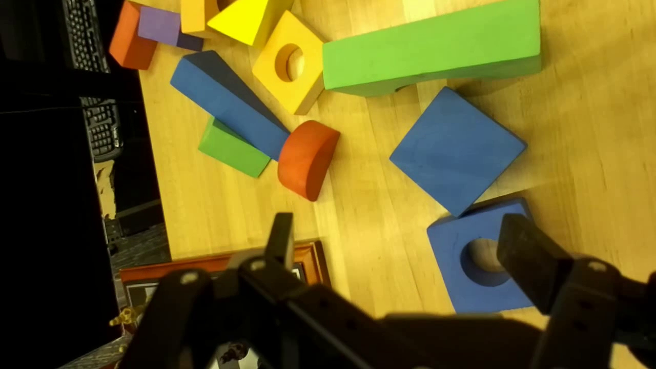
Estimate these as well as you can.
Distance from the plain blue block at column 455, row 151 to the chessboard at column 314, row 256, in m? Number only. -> 0.186
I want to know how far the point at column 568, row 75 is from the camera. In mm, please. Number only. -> 280
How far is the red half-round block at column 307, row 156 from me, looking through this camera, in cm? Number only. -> 36.1
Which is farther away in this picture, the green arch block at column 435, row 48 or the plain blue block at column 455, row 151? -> plain blue block
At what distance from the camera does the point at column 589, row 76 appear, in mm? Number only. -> 274
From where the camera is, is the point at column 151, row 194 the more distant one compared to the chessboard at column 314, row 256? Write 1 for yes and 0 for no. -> 1
